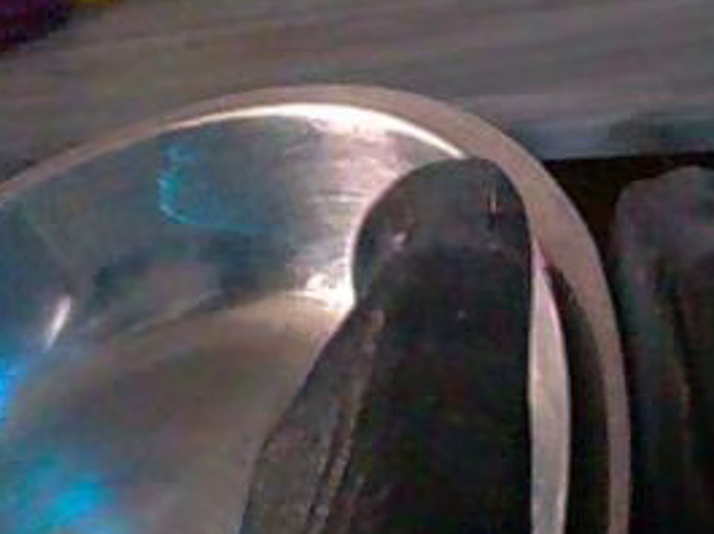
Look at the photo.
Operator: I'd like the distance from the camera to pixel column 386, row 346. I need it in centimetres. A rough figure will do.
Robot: 7
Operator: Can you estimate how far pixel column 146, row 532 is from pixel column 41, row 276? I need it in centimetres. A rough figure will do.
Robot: 5
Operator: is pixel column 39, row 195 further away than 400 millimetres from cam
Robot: No
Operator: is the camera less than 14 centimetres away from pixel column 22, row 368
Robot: No
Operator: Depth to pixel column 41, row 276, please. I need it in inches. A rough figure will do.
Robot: 8
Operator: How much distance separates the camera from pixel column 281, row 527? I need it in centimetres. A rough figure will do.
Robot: 6
